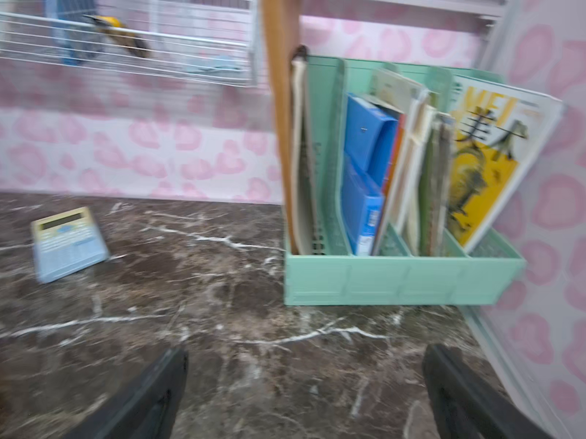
Q1. Say how far the surface at column 354, row 278 is from the surface at column 231, row 373. I need it in centimeters. Answer in a sentence.
A1. The Euclidean distance from the surface at column 354, row 278 to the surface at column 231, row 373 measures 18.5 centimeters.

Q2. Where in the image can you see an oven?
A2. This image doesn't seem to have an oven in it.

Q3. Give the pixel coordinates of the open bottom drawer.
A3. I can't find the open bottom drawer in this picture.

Q4. Which would the camera see as farther away: the mint file organizer seen at column 401, row 277 or the surface at column 219, row 242? Answer in a sentence.
A4. Comparing the mint file organizer seen at column 401, row 277 with the surface at column 219, row 242, the object at greater depth is the surface at column 219, row 242.

